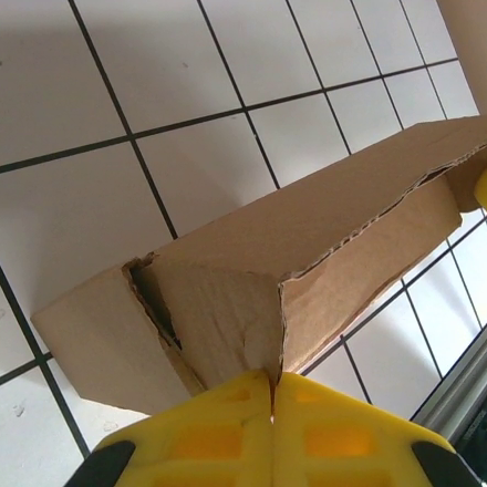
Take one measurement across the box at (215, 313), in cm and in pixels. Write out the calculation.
True size ≈ 20.9 cm
Edge pixels: (72, 381), (472, 193)
Size in pixels = √((472 - 72)² + (381 - 193)²) = 442 px
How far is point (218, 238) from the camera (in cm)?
11.0
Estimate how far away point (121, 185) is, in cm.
26.9
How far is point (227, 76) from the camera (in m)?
0.336
